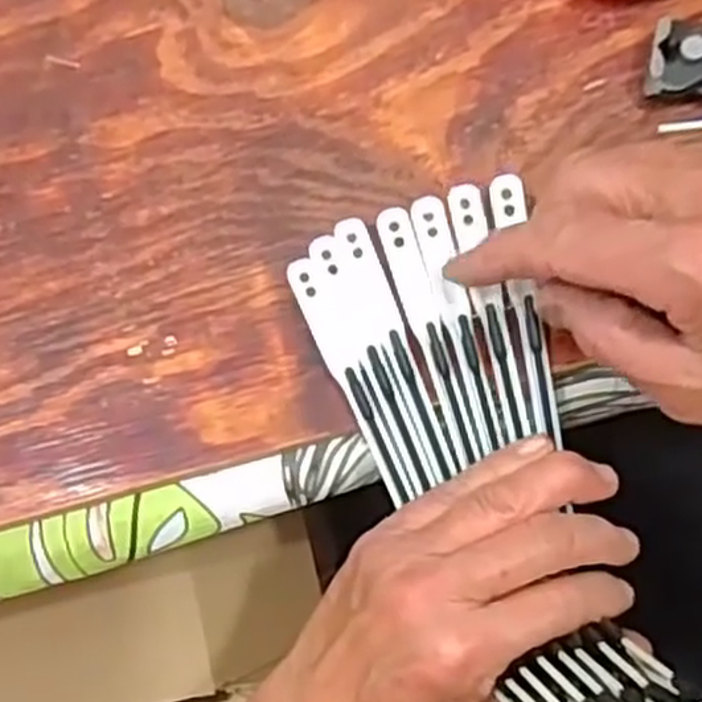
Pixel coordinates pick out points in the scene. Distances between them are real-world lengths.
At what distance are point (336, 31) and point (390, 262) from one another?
10.3 centimetres

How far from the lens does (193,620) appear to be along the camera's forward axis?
0.483 metres

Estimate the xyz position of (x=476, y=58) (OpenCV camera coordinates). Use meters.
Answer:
(0.048, -0.110, 0.395)

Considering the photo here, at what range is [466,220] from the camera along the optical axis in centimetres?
36.4

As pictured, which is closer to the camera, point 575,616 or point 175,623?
point 575,616

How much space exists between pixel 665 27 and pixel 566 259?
0.119 meters

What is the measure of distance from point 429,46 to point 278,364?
5.42 inches

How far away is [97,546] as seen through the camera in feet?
1.254

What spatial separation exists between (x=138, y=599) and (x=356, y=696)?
20.0 centimetres

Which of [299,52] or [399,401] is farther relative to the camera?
[299,52]

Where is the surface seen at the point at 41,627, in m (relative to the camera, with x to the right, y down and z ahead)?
(-0.166, 0.147, 0.478)

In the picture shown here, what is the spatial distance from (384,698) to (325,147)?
0.214 m

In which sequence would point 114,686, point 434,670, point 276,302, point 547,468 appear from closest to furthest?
point 434,670
point 547,468
point 276,302
point 114,686

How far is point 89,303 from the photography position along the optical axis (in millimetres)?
382

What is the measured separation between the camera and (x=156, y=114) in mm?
400

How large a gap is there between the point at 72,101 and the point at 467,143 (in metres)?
0.162

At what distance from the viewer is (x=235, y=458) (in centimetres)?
36.4

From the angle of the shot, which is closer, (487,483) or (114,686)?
(487,483)

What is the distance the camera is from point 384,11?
0.401m

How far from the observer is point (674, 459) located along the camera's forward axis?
580mm

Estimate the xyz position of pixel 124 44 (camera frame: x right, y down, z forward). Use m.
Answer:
(-0.094, -0.123, 0.408)

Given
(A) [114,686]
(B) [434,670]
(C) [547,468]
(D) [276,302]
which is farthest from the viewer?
(A) [114,686]

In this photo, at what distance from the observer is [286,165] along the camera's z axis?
0.390 meters
